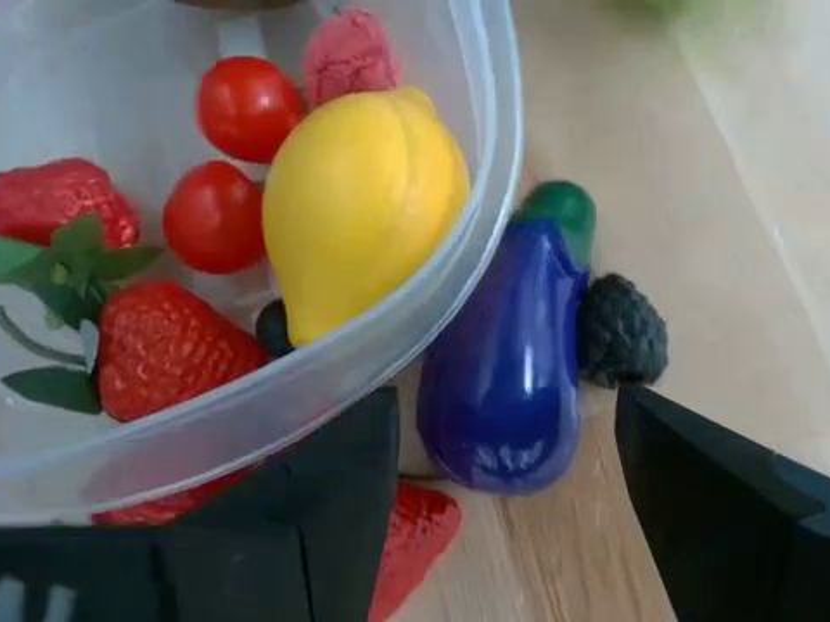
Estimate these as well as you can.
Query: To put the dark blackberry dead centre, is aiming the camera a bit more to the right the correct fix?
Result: yes
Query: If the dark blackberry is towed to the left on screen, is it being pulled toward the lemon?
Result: yes
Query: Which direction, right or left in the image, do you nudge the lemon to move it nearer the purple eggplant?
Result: right
